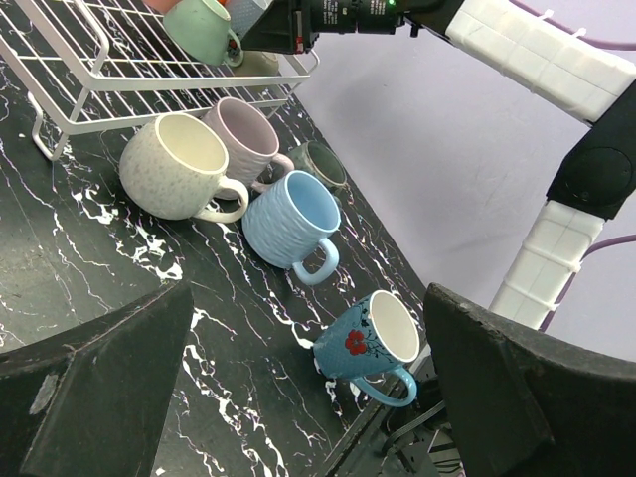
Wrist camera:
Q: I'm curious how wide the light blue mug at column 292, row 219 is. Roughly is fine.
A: 12 cm
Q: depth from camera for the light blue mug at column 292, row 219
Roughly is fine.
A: 44 cm
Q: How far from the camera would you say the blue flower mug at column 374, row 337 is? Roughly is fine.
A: 39 cm
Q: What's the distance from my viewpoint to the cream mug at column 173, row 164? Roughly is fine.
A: 35 cm
